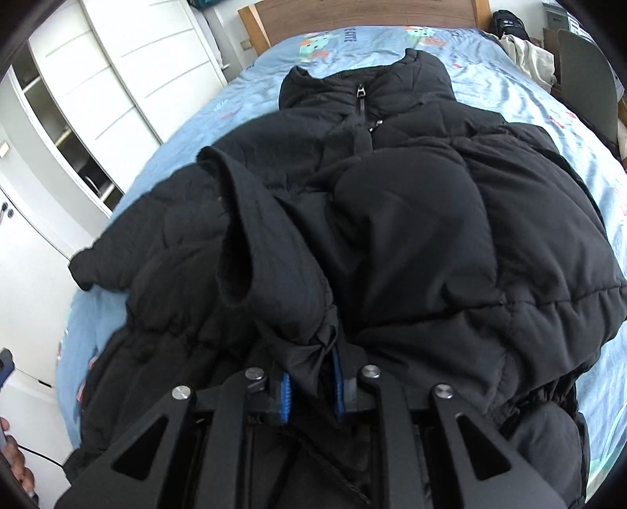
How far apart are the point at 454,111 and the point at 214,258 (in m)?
0.27

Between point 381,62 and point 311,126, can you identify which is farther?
point 381,62

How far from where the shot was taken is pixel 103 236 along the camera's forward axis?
30.9cm

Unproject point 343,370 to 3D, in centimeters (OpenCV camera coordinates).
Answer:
(1.2, 3.9, 8.0)

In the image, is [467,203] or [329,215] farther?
[329,215]

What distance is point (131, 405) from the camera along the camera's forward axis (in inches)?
4.72

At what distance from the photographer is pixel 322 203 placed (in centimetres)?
14.3

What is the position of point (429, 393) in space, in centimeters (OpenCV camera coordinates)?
(4.0, 4.3, 6.5)

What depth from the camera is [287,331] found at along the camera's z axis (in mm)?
82

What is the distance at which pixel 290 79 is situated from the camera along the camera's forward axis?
316mm

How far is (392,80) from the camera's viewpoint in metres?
0.24

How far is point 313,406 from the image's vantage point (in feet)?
0.30

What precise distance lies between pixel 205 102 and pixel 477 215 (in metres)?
1.56

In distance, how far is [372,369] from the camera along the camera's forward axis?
7.8 centimetres

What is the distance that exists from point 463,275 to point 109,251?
1.400 ft

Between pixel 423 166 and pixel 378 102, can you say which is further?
pixel 378 102

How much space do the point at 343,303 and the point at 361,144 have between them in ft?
0.55

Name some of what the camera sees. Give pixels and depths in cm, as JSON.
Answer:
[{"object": "jacket cuff", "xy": [274, 251], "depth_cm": 7.9}]
